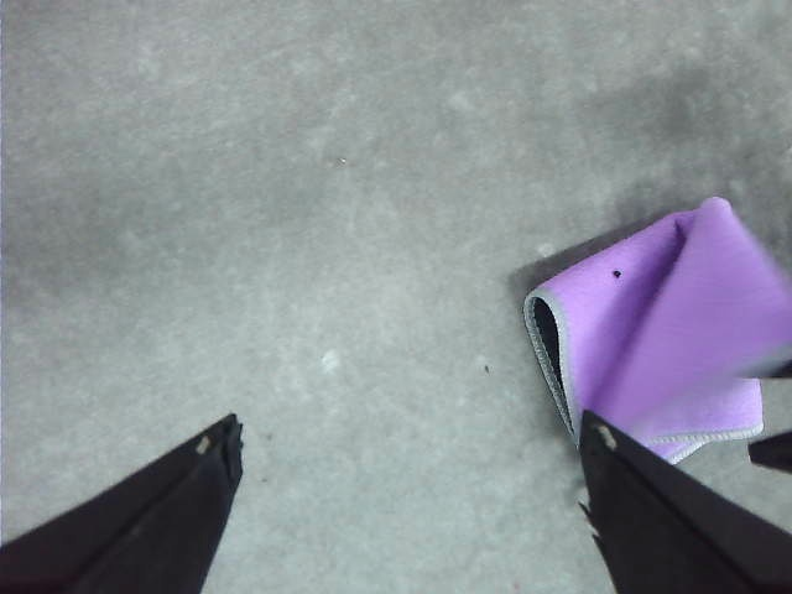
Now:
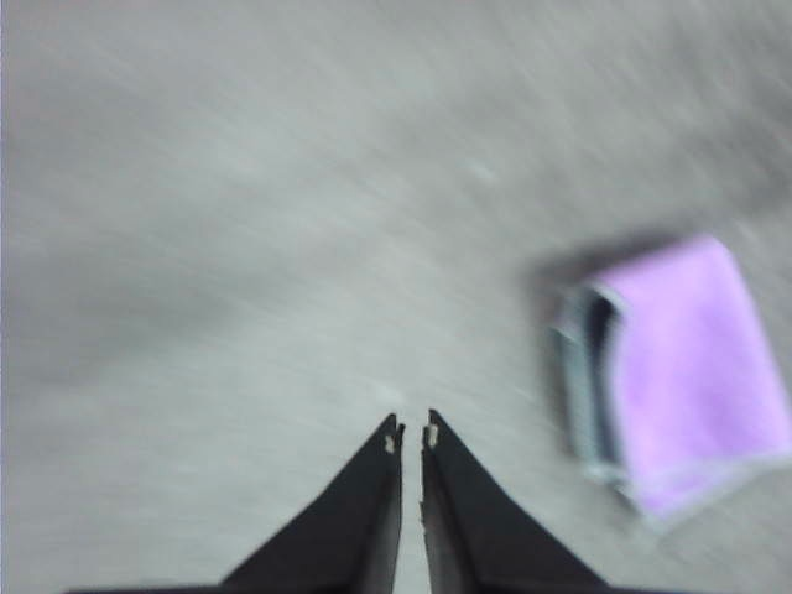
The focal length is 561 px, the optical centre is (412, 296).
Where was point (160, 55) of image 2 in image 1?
out of view
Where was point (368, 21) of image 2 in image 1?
out of view
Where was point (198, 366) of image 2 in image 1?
[78, 322]
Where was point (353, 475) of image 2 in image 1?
on the gripper
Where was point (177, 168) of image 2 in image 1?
[44, 56]
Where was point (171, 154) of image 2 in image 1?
[36, 35]
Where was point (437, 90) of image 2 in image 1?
out of view
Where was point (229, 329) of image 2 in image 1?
[119, 275]
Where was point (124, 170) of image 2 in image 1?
out of view
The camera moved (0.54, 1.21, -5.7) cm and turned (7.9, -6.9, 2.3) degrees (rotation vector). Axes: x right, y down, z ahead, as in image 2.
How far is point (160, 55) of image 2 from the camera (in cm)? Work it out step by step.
Match in image 1: out of view, so can't triangulate
Depth by eye: about 33.6 cm
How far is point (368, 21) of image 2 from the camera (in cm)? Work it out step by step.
Match in image 1: out of view, so can't triangulate
Depth by eye: about 35.6 cm
